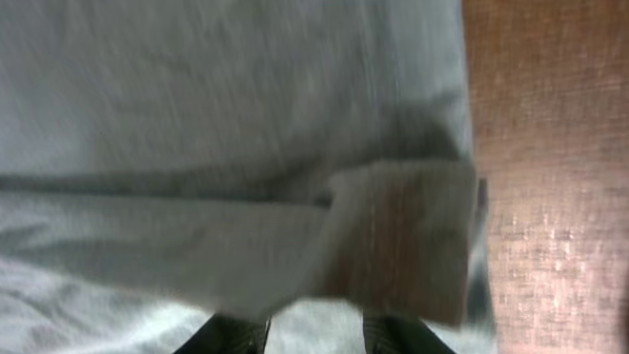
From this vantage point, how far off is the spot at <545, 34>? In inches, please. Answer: Roughly 2.7in.
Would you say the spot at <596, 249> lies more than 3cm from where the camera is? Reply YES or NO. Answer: YES.
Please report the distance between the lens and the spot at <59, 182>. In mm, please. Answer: Roughly 111mm.
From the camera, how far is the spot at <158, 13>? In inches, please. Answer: Roughly 3.2in.
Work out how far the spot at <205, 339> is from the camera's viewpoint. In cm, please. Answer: Roughly 6.1cm.
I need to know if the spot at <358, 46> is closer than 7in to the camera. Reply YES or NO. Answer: YES.
